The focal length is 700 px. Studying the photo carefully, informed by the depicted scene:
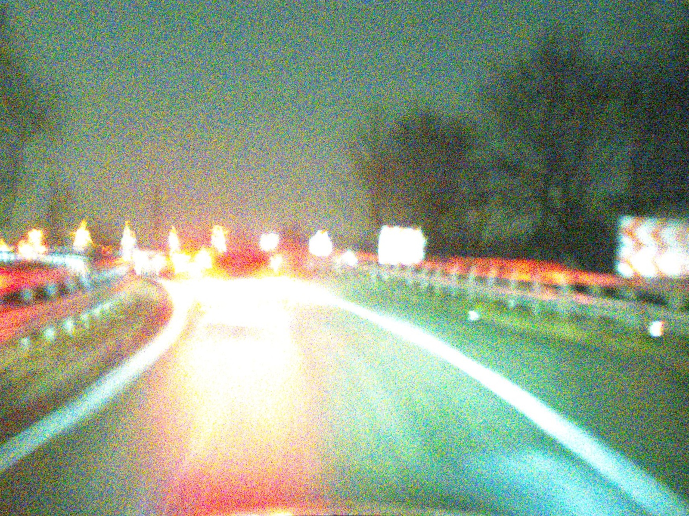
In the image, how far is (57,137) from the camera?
94.8 feet

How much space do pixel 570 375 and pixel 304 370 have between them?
340cm

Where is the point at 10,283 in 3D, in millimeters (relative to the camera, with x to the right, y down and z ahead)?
(-4270, 308, 8876)

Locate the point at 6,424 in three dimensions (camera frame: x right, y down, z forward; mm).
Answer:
(-3141, 1478, 6443)

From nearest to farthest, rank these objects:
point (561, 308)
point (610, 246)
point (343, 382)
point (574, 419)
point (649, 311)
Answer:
point (574, 419)
point (343, 382)
point (649, 311)
point (610, 246)
point (561, 308)

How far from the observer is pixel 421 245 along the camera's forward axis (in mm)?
28263

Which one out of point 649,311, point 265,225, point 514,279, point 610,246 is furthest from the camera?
point 265,225

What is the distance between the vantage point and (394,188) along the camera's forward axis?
2814 cm

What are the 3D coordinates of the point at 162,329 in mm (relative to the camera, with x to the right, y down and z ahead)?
(-3721, 1394, 14232)

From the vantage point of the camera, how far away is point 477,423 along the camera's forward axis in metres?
6.42

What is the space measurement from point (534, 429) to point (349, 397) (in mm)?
2036

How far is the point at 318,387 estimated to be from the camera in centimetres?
801

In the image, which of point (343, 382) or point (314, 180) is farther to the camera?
point (314, 180)

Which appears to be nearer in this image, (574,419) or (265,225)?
(574,419)

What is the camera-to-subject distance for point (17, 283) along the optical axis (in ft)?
29.5

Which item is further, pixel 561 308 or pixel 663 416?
pixel 561 308

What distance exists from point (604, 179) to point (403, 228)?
8.55 metres

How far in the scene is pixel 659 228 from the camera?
12569 mm

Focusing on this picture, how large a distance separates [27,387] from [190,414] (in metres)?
2.33

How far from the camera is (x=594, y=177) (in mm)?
29486

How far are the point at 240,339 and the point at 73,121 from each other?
20.3m

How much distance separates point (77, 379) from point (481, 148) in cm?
2463

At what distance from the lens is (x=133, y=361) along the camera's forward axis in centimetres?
986
